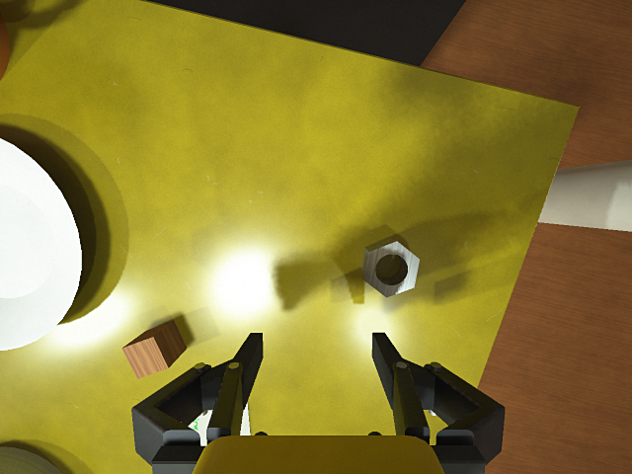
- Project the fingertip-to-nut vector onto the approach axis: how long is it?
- roughly 24mm
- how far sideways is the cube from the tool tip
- left 106mm
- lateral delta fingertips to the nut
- right 54mm
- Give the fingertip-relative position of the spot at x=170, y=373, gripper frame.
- left 112mm, then down 46mm, then forward 41mm
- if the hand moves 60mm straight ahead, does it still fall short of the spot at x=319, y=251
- no
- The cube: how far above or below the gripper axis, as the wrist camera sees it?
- down 13mm
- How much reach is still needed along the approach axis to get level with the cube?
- roughly 16mm
